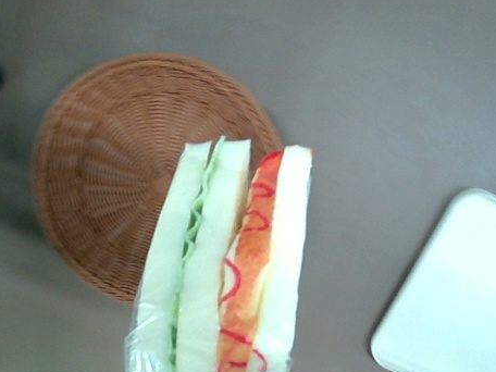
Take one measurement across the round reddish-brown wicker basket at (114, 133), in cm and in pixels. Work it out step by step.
True span ≈ 27.7 cm
Edges: (52, 243), (218, 70)
Span in pixels = √((218 - 52)² + (243 - 70)²) = 240 px
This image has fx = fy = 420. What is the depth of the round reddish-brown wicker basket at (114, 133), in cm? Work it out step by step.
Distance from the camera = focal length × true span / span in pixels = 420 × 27.7 / 240 = 48.5 cm
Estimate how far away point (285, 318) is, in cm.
12.5
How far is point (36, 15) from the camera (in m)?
0.489
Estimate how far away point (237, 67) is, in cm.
49.9
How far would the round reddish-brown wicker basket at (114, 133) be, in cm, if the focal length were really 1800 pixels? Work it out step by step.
Distance from the camera = focal length × true span / span in pixels = 1800 × 27.7 / 240 = 207.8 cm
